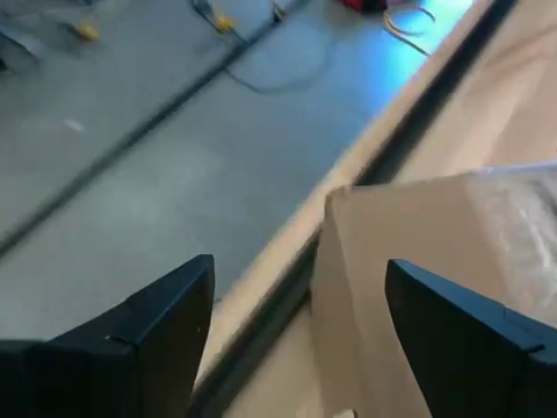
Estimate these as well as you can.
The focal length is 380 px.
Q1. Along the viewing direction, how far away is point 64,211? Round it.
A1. 53 in

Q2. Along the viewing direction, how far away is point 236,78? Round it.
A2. 70 in

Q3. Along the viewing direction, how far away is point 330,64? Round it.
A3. 73 in

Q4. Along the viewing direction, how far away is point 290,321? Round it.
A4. 9 in

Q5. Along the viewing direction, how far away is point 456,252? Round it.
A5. 5 in

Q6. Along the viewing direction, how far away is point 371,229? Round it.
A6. 5 in

